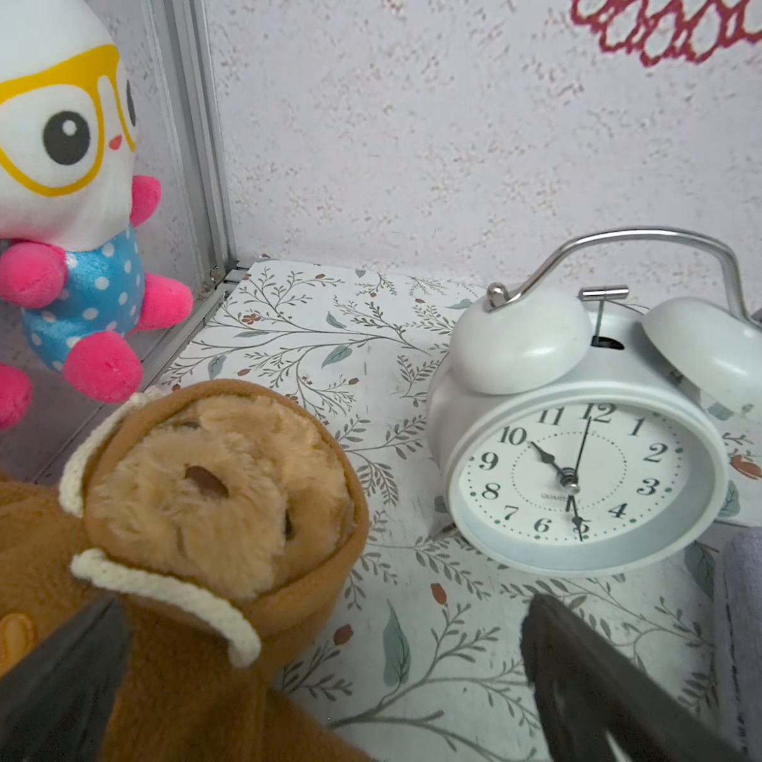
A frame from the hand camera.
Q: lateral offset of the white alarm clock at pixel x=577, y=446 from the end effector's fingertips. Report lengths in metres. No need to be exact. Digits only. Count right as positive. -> 0.09
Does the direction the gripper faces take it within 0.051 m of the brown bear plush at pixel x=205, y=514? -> Yes.
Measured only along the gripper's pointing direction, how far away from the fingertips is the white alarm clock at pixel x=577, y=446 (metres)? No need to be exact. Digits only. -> 0.07
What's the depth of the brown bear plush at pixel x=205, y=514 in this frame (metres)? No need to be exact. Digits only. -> 0.13
